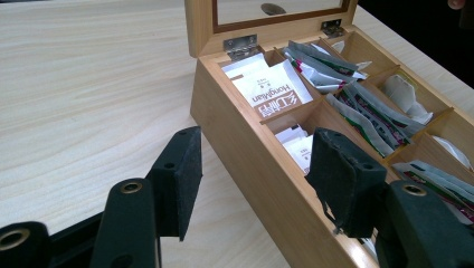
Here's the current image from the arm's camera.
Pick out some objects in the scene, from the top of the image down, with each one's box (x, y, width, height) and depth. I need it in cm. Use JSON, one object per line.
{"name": "wooden tea box", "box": [186, 0, 288, 267], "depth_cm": 17.4}
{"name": "white tea bag", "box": [332, 40, 13, 14], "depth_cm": 29.0}
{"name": "tea bag packet", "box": [288, 41, 70, 35], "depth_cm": 23.0}
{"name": "tea bag packet", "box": [222, 52, 47, 27], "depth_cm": 22.4}
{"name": "tea bag packet", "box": [233, 60, 79, 58], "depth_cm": 21.4}
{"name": "tea bag packet", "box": [382, 74, 51, 51], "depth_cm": 26.5}
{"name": "white tea bag", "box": [382, 75, 34, 38], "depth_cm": 26.5}
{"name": "tea bag packet", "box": [339, 83, 71, 67], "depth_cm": 21.1}
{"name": "tea bag packet", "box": [326, 94, 68, 63], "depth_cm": 20.1}
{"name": "tea bag packet", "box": [283, 135, 30, 40], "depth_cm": 20.1}
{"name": "tea bag packet", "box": [433, 136, 40, 35], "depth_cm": 22.3}
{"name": "tea bag packet", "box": [392, 160, 82, 64], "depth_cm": 16.5}

